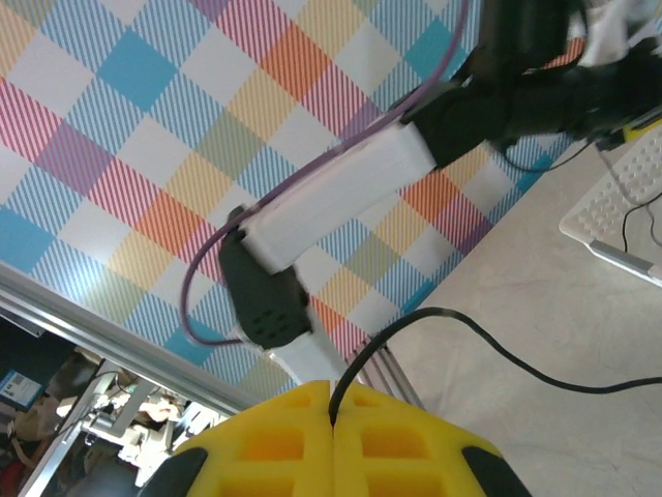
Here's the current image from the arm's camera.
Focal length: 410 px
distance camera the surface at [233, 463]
6.1 centimetres.

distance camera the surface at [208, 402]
82.3 centimetres.

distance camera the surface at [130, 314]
75.6 centimetres.

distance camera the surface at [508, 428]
53.0 centimetres.

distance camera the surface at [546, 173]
75.3 centimetres.

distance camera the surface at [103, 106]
62.7 centimetres.

